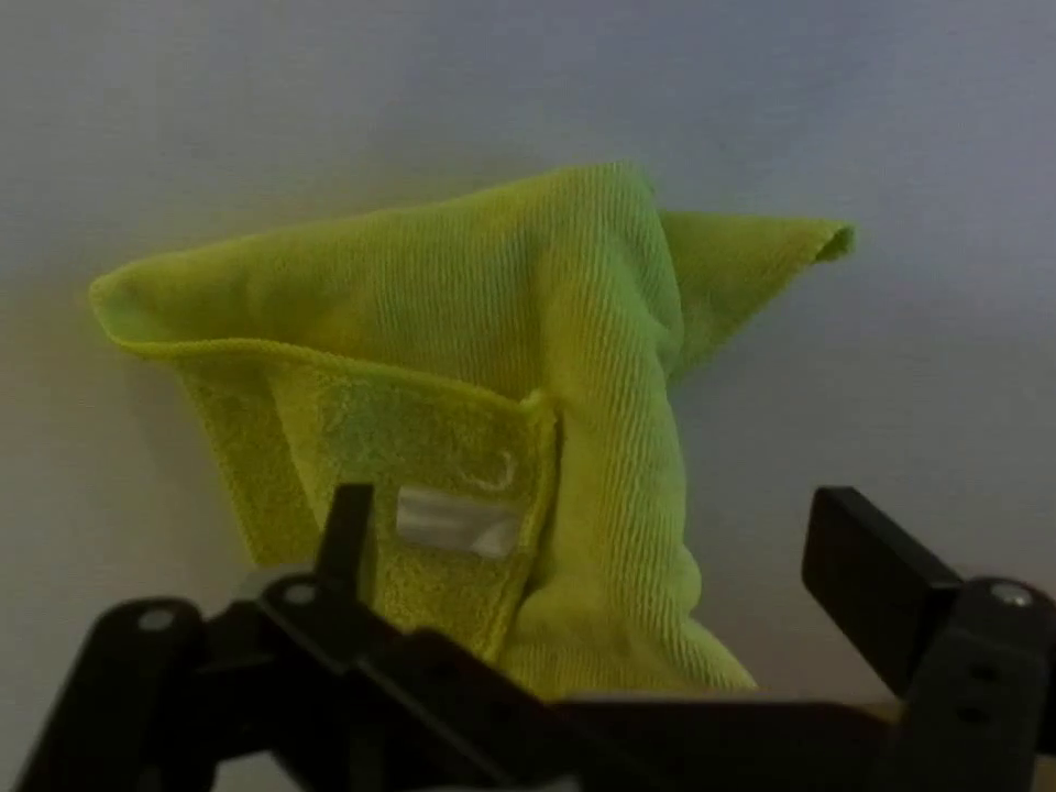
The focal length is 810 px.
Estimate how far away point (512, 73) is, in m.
0.248
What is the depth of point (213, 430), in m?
0.288
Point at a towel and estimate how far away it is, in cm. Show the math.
Pixel: (417, 281)
Edge pixels: (100, 325), (682, 453)
Span in the image = sqrt((682 - 100)^2 + (453 - 325)^2) = 596 px
Actual span ≈ 19.2 cm
Distance from the camera = focal length * actual span / span in the image = 810 * 19.2 / 596 = 26.1 cm
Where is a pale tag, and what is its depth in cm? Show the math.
Pixel: (448, 524)
Edge pixels: (397, 512), (517, 535)
Span in the image = sqrt((517 - 397)^2 + (535 - 512)^2) = 122 px
Actual span ≈ 4.0 cm
Distance from the camera = focal length * actual span / span in the image = 810 * 4.0 / 122 = 26.6 cm
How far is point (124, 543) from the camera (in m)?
0.325
